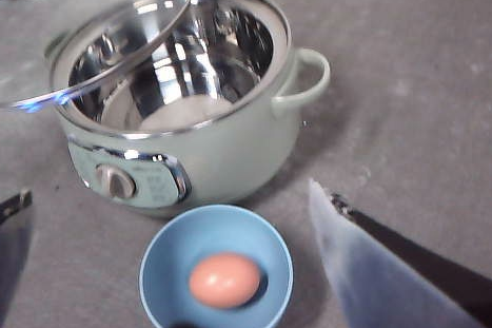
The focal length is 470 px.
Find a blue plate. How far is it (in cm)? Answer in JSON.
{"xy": [160, 265], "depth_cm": 40.2}
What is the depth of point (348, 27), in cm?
63.1
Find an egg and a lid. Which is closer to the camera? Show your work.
Egg: pixel (225, 280), depth ≈ 38.3 cm
Lid: pixel (12, 40), depth ≈ 43.9 cm
Comparison: 38.3 < 43.9
Answer: egg
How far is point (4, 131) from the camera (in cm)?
62.3
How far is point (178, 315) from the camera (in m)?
0.390
